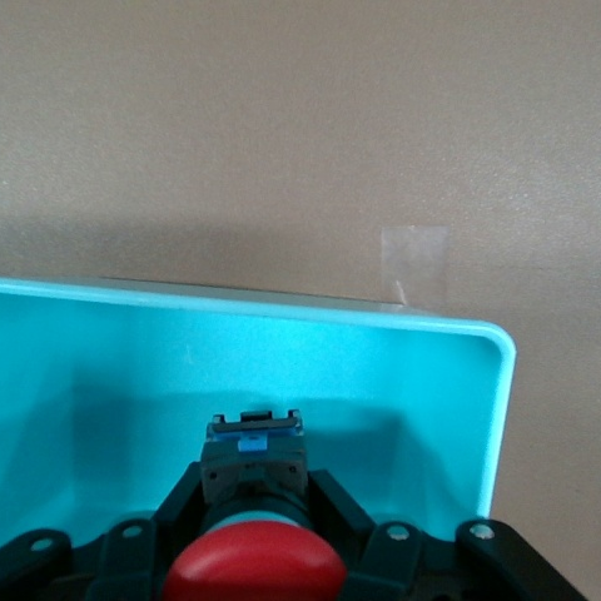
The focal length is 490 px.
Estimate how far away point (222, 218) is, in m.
0.17
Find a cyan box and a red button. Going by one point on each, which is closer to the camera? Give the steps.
Cyan box: pixel (15, 377), depth ≈ 14.9 cm
Red button: pixel (253, 570), depth ≈ 9.6 cm
Depths: 9.6 < 14.9
Answer: red button
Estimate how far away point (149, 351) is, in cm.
18.1
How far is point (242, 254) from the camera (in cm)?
17.6
